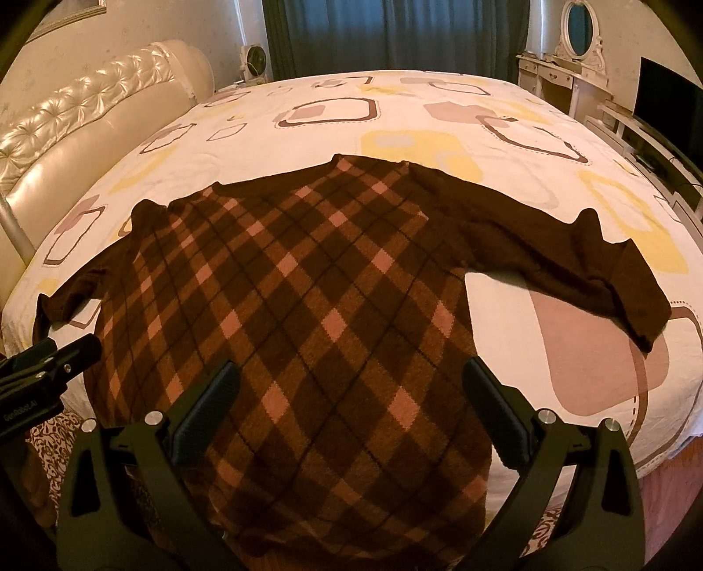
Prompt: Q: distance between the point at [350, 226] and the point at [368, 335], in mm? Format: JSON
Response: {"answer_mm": 121}

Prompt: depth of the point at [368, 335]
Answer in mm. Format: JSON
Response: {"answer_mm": 183}

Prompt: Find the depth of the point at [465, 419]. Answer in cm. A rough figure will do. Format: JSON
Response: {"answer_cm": 14}

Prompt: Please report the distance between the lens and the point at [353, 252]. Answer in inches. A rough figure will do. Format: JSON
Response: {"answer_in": 9}

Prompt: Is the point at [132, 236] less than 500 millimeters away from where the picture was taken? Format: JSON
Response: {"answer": true}

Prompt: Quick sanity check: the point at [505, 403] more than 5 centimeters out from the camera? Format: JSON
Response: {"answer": true}

